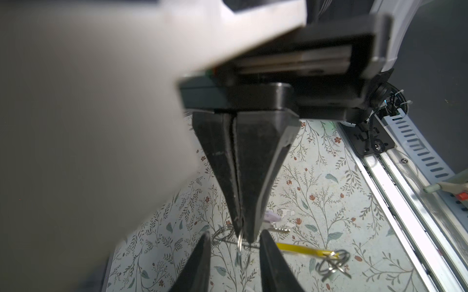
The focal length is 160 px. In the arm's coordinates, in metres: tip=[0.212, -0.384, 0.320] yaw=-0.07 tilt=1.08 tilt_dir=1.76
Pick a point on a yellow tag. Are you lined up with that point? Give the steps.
Yellow tag: at (301, 249)
Where the gripper would land if lowered straight down: (296, 251)
Error right in the image: about 0.009 m
Error up in the image: about 0.004 m
Image right, in the arm's axes = (cos(yaw), sin(yaw)) = (cos(-0.07), sin(-0.07)) = (0.998, -0.070)
Image up, in the arm's axes = (-sin(yaw), cos(yaw)) = (0.070, 0.998)
Move = error right * image right + error up * image up = 0.009 * (0.998, -0.070) + 0.004 * (0.070, 0.998) = (0.009, 0.003) m
Goal = tip + move = (0.212, -0.384) + (0.009, 0.003) = (0.221, -0.381) m
Distance to move = sqrt(0.009^2 + 0.003^2) = 0.009 m
Lined up (within 0.02 m)? 0.009 < 0.02, so yes
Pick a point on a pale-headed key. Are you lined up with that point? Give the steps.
Pale-headed key: at (275, 229)
Where the gripper would land if lowered straight down: (296, 251)
Error right in the image: about -0.039 m
Error up in the image: about 0.040 m
Image right, in the arm's axes = (cos(yaw), sin(yaw)) = (cos(-0.07), sin(-0.07)) = (0.998, -0.070)
Image up, in the arm's axes = (-sin(yaw), cos(yaw)) = (0.070, 0.998)
Move = error right * image right + error up * image up = -0.039 * (0.998, -0.070) + 0.040 * (0.070, 0.998) = (-0.036, 0.043) m
Goal = tip + move = (0.212, -0.384) + (-0.036, 0.043) = (0.176, -0.341) m
Distance to move = sqrt((-0.036)^2 + 0.043^2) = 0.056 m
Lined up (within 0.02 m)? 0.056 >= 0.02, so no
